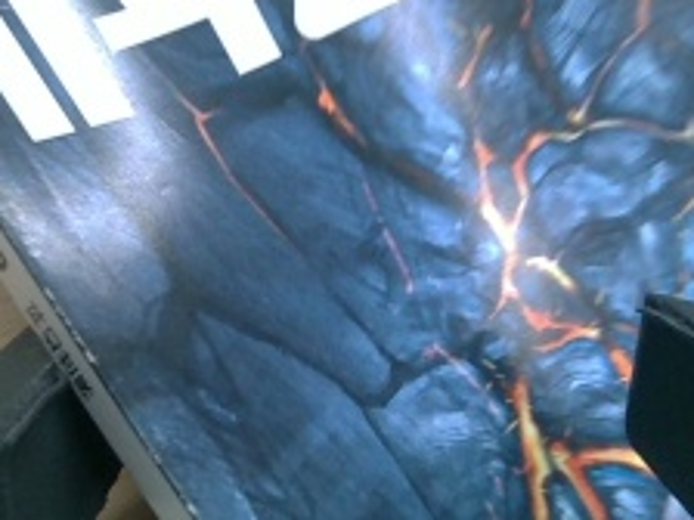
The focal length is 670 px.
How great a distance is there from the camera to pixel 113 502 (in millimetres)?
117

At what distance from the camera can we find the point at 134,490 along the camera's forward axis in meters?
0.120

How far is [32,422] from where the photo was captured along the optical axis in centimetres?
6.5

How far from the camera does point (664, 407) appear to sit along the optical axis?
0.089m

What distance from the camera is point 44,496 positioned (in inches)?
2.67

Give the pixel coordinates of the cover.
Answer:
(351,236)

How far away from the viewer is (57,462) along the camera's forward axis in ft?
0.232

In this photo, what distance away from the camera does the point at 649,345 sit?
92 mm

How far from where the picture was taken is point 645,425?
0.304 ft
